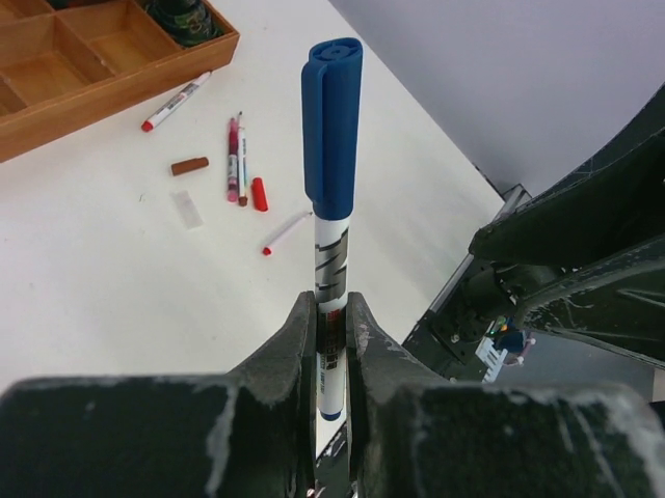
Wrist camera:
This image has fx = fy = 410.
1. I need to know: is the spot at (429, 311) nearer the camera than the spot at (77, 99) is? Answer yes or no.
no
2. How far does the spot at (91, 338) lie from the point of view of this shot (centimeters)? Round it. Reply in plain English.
33 cm.
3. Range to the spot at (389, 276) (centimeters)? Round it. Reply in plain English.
Around 52 cm.
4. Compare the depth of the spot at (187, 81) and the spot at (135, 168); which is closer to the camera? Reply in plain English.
The spot at (135, 168) is in front.
